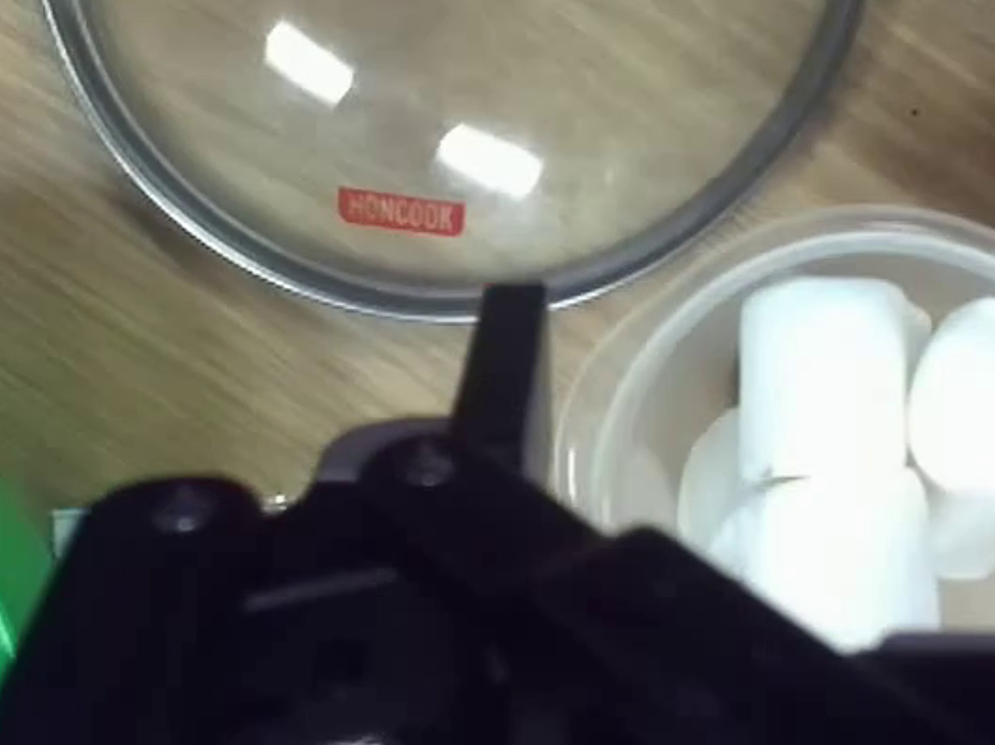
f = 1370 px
(1) Let's figure out how wide the marshmallow at x=831, y=328 is.
A: 2.5 cm
B: 5.4 cm
Solution: A
(2) Need the farther of the red label at x=371, y=206 and the marshmallow at x=831, y=328 from the camera.
A: the marshmallow
B: the red label
Solution: B
